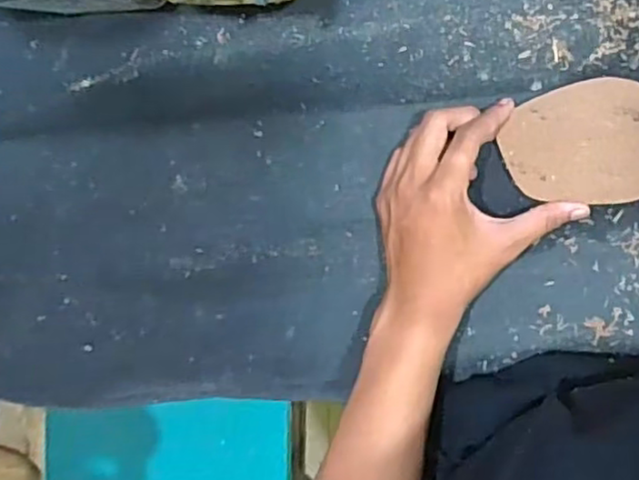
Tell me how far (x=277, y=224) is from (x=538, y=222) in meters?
0.200

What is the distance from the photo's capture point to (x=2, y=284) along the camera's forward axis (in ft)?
2.037

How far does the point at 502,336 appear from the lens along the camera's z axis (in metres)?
0.487

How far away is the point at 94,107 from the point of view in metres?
0.587

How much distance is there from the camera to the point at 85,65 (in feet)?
1.984

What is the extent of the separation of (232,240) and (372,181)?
121 mm

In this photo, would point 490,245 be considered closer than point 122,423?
Yes

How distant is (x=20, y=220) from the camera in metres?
0.601

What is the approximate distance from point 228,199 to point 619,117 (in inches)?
11.66

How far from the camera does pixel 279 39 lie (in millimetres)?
536

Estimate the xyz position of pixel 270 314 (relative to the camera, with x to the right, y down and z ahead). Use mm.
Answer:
(-32, 52, 551)

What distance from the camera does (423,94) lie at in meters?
0.486

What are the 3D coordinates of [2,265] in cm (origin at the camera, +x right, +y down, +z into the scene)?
(-24.4, 1.2, 61.5)

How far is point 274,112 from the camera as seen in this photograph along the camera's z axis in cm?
52.4

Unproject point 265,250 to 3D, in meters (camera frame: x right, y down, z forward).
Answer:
(-0.036, 0.004, 0.546)

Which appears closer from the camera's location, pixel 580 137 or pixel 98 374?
pixel 580 137

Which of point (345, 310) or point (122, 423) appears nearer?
point (345, 310)

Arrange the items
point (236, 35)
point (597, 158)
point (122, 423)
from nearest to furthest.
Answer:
1. point (597, 158)
2. point (236, 35)
3. point (122, 423)

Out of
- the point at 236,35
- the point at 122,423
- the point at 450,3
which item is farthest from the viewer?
the point at 122,423

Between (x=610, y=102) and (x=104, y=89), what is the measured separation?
0.407 m

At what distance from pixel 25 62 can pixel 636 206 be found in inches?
19.72

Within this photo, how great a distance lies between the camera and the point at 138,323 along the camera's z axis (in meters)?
0.585

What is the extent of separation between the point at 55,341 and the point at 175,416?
33.4 cm
